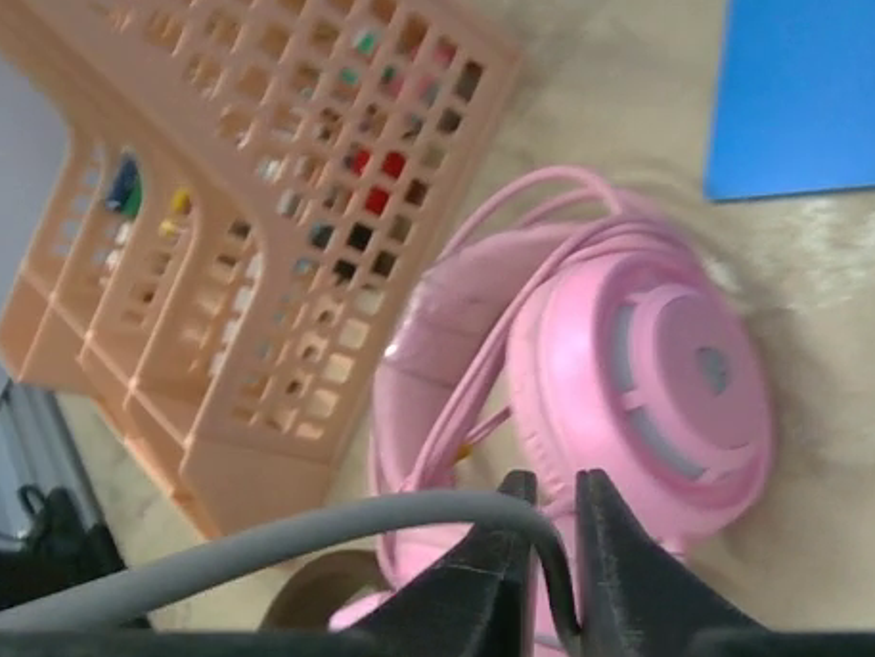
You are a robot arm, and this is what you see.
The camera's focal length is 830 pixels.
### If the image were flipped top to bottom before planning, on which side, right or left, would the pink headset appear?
Right.

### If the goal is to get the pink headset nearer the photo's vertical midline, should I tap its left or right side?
Right.

